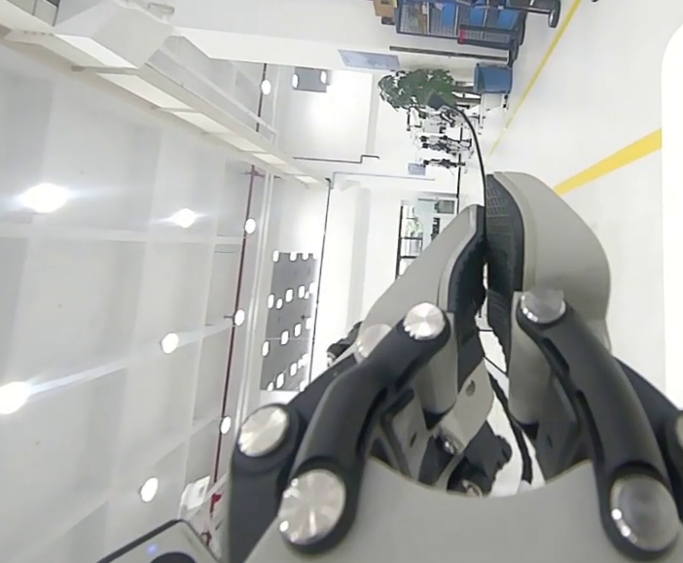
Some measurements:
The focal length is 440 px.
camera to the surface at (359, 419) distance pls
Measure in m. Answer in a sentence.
It's about 0.08 m away.
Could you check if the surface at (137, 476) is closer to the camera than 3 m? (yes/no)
No.
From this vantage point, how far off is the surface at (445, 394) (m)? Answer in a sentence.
That's 0.09 m.
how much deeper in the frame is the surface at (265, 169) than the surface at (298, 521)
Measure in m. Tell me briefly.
8.85 m farther.
